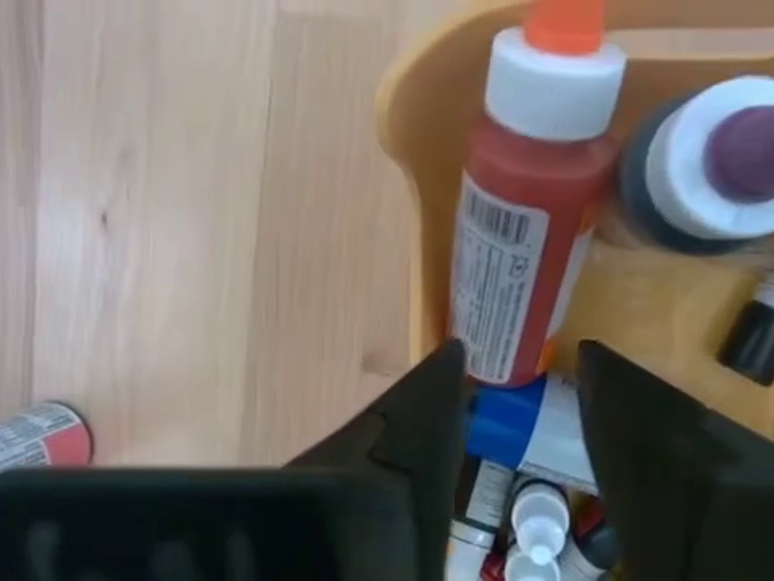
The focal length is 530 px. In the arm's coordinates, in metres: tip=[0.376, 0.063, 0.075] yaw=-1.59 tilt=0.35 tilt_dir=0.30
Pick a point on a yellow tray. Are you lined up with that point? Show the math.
Yellow tray: at (645, 346)
Going straight down, the gripper lands at: (519, 351)
Offset right in the picture ≈ 0.044 m
Offset up in the picture ≈ -0.004 m
Picture right, in the arm's axes = (cos(yaw), sin(yaw)) = (cos(-1.59), sin(-1.59)) = (-0.019, -1.000)
Picture up, in the arm's axes = (-sin(yaw), cos(yaw)) = (1.000, -0.019)
Move = offset right * picture right + offset up * picture up = 0.044 * (-0.019, -1.000) + (-0.004) * (1.000, -0.019) = (-0.005, -0.044) m
New position = tip + move = (0.376, 0.063) + (-0.005, -0.044) = (0.371, 0.019) m
Distance to move = sqrt((-0.005)^2 + (-0.044)^2) = 0.044 m
Lined up (within 0.02 m)? 0.044 >= 0.02, so no
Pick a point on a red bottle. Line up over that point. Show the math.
Red bottle: at (520, 228)
Going straight down, the gripper lands at: (519, 351)
Offset right in the picture ≈ -0.001 m
Offset up in the picture ≈ 0.032 m
Picture right, in the arm's axes = (cos(yaw), sin(yaw)) = (cos(-1.59), sin(-1.59)) = (-0.019, -1.000)
Picture up, in the arm's axes = (-sin(yaw), cos(yaw)) = (1.000, -0.019)
Move = offset right * picture right + offset up * picture up = -0.001 * (-0.019, -1.000) + 0.032 * (1.000, -0.019) = (0.032, 0.000) m
New position = tip + move = (0.376, 0.063) + (0.032, 0.000) = (0.408, 0.063) m
Distance to move = sqrt(0.032^2 + 0.000^2) = 0.032 m
Lined up before moving (within 0.02 m)? 0.032 >= 0.02, so no
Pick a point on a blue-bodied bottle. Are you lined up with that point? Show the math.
Blue-bodied bottle: at (508, 423)
Going straight down, the gripper lands at: (519, 351)
Offset right in the picture ≈ -0.004 m
Offset up in the picture ≈ -0.024 m
Picture right, in the arm's axes = (cos(yaw), sin(yaw)) = (cos(-1.59), sin(-1.59)) = (-0.019, -1.000)
Picture up, in the arm's axes = (-sin(yaw), cos(yaw)) = (1.000, -0.019)
Move = offset right * picture right + offset up * picture up = -0.004 * (-0.019, -1.000) + (-0.024) * (1.000, -0.019) = (-0.024, 0.004) m
New position = tip + move = (0.376, 0.063) + (-0.024, 0.004) = (0.352, 0.067) m
Distance to move = sqrt((-0.024)^2 + 0.004^2) = 0.024 m
Lined up (within 0.02 m)? 0.024 >= 0.02, so no
